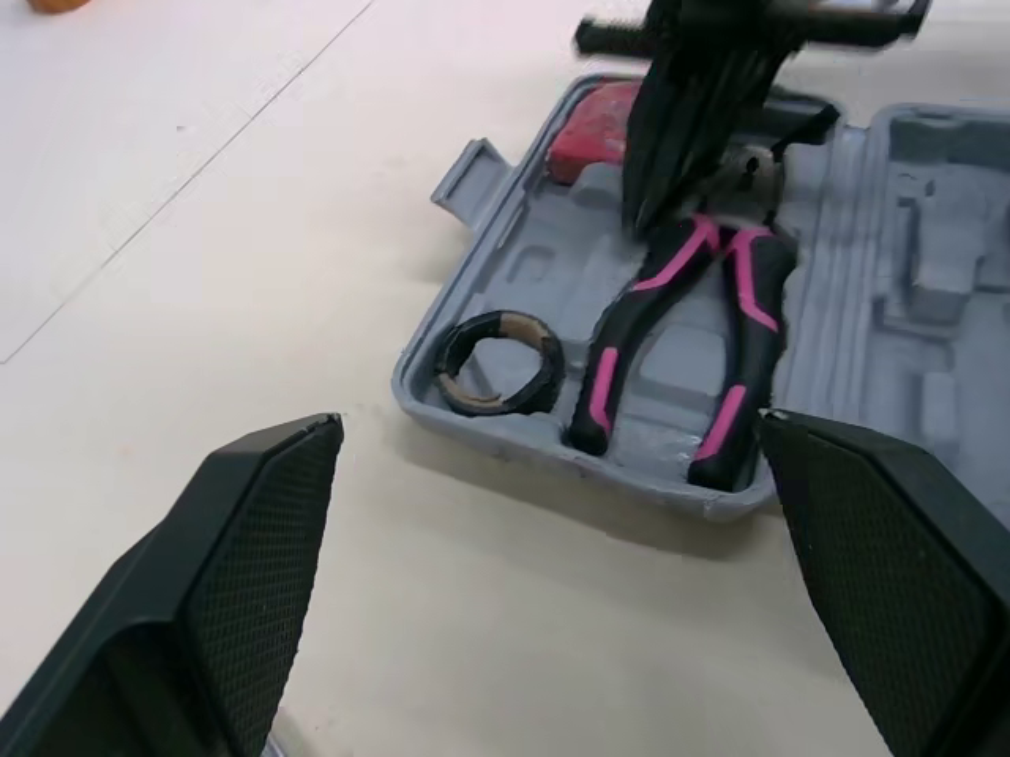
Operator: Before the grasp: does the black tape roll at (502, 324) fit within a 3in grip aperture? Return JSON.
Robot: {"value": true}
